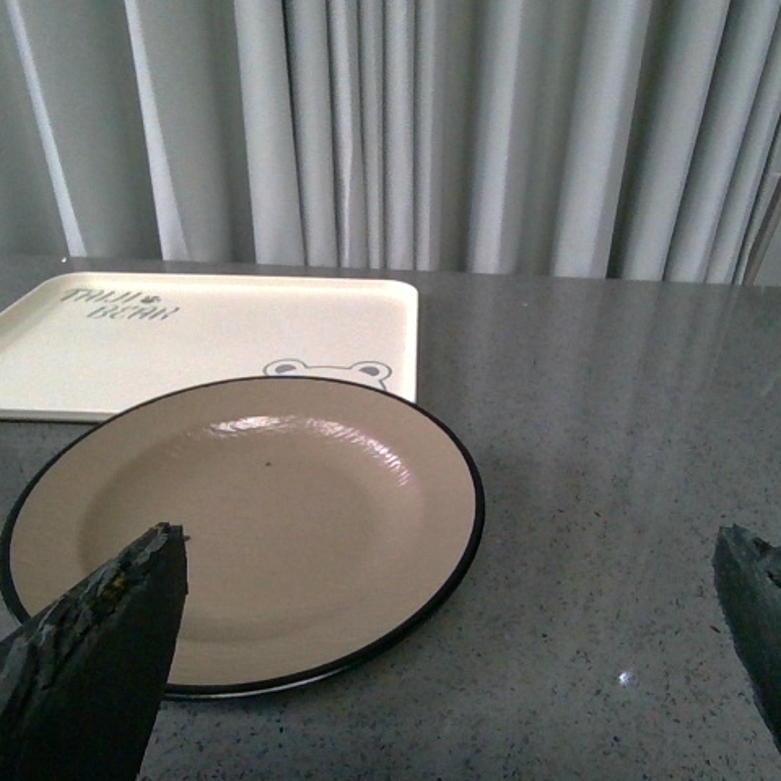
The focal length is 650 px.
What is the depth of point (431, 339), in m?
0.57
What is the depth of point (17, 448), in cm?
41.4
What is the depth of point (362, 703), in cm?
26.4
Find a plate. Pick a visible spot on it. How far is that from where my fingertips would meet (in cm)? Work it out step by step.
Where the fingertips would meet: pixel (435, 543), depth ≈ 10.0 cm
Plate: pixel (327, 503), depth ≈ 34.0 cm
Ahead = object depth − fingertip depth = 34.0 − 10.0 = 24.0 cm
Right of the fingertips ≈ -3.8 cm
Down from the fingertips ≈ 3.3 cm
Straight-line distance = √(ahead² + right² + down²) = √(24.0² + (-3.8)² + 3.3²) = 24.5 cm
